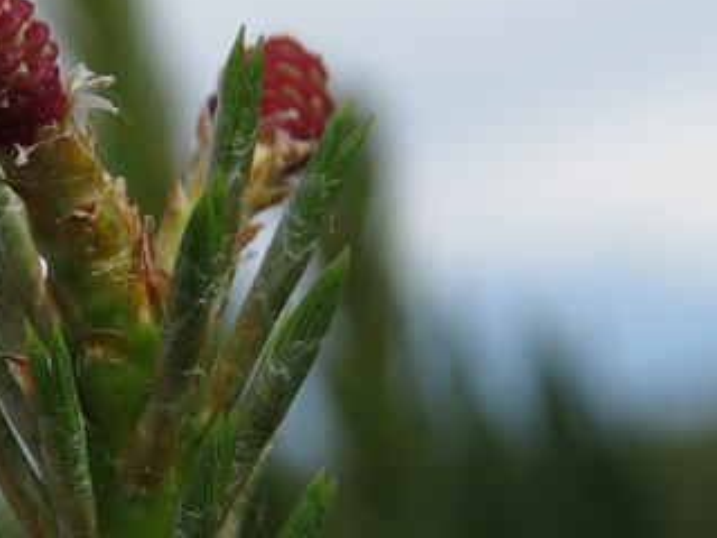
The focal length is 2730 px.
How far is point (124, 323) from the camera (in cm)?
11.1
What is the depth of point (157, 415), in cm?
11.1
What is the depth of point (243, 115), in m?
0.111
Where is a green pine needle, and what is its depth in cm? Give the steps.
Pixel: (285, 258)
Edges: (209, 420), (352, 104)
Size in pixels = sqrt((352 - 209)^2 + (420 - 104)^2) = 347 px
True size: about 1.4 cm
Distance = focal length * true size / size in pixels = 2730 * 1.4 / 347 = 11.0 cm
